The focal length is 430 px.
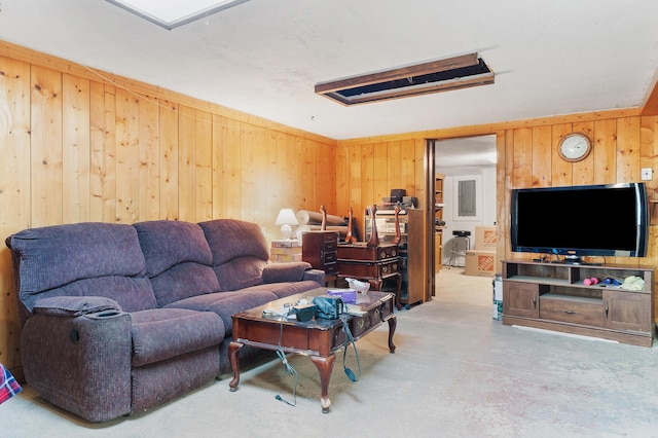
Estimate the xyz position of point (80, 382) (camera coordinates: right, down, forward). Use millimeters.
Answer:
(-1271, 839, 2178)

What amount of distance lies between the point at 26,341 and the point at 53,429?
0.60 meters

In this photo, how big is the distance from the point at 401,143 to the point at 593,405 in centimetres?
385

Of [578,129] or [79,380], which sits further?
[578,129]

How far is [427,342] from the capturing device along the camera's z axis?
12.1ft

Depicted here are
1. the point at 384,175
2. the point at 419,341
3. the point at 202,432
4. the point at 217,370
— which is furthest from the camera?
the point at 384,175

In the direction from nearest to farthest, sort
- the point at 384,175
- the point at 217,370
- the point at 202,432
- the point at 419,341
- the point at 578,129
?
the point at 202,432
the point at 217,370
the point at 419,341
the point at 578,129
the point at 384,175

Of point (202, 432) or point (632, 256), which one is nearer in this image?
point (202, 432)

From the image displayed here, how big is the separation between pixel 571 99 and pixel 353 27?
2.60m

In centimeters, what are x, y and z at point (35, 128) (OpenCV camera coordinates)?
(-200, -62, 289)

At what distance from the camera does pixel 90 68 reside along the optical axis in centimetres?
317

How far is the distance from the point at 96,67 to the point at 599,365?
437 cm

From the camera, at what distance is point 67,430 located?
7.14ft

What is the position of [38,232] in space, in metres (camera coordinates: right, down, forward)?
(-1.76, 0.08, 2.58)

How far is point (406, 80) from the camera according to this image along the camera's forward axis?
363 centimetres

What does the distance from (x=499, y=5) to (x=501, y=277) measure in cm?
309

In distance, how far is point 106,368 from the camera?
84.7 inches

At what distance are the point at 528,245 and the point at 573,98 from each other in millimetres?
1502

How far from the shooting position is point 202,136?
4086 mm

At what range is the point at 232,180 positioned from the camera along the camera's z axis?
4.41 m

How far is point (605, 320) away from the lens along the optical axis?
3875 mm

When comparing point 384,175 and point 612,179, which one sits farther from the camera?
point 384,175

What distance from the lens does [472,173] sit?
9172 mm
